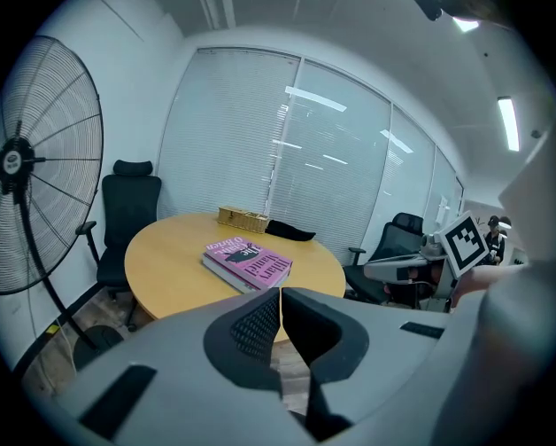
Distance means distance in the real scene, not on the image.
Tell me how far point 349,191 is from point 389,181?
0.537m

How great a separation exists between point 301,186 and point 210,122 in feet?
3.017

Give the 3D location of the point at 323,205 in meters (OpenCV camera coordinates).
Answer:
(0.408, -0.159, 1.156)

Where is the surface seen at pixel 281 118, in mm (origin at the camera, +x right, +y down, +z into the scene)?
(32, -841, 916)

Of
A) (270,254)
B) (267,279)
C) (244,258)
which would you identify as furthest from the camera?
(270,254)

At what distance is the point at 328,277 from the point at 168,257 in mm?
572

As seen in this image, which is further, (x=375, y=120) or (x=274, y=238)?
(x=375, y=120)

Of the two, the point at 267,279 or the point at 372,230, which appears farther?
the point at 372,230

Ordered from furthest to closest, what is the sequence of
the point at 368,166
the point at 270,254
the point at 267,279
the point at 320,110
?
the point at 368,166
the point at 320,110
the point at 270,254
the point at 267,279

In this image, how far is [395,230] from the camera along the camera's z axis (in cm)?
113.8

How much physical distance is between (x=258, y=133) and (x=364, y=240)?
1.450m

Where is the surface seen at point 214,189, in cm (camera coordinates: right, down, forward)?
(-51.5, -27.5, 101.3)

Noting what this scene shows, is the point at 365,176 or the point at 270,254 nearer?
the point at 270,254

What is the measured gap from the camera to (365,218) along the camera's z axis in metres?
1.229

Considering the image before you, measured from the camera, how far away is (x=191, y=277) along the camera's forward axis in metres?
0.316

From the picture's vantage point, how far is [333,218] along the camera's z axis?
3.930 feet

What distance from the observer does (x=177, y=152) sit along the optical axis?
2.896ft

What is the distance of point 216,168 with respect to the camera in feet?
3.184

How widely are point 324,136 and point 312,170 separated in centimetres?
32.3

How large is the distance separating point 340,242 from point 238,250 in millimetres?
1153

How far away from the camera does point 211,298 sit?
10.83 inches

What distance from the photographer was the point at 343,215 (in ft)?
3.927

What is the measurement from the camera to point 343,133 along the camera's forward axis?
3.241ft
